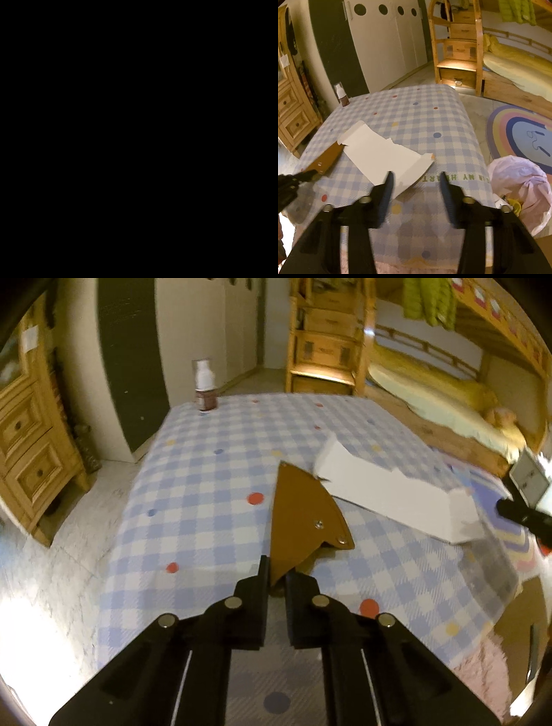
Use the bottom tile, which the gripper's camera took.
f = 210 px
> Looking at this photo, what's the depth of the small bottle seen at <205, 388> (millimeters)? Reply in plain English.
The estimated depth of the small bottle seen at <205, 388> from the camera is 289mm.
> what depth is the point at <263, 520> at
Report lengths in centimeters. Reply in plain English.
Seen from the camera, the point at <263, 520> lies at a depth of 17.3cm.
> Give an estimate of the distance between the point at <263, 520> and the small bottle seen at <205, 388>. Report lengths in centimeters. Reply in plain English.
The segment joining the point at <263, 520> and the small bottle seen at <205, 388> has a length of 25.8cm.
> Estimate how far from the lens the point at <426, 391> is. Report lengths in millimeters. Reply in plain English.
The point at <426, 391> lies at roughly 958mm from the camera.
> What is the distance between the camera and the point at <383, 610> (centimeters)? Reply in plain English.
Relative to the camera, the point at <383, 610> sits at a depth of 12.3cm.
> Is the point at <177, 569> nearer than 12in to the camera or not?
Yes
